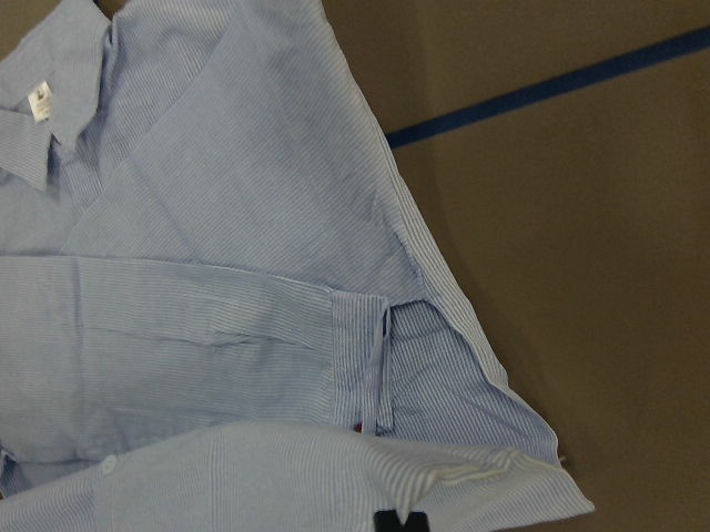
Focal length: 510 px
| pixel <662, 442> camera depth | 294 mm |
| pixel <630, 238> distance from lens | 279 mm |
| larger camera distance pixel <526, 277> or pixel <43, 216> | pixel <43, 216> |
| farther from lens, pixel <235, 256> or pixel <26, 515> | pixel <235, 256> |
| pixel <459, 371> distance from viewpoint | 328 mm |
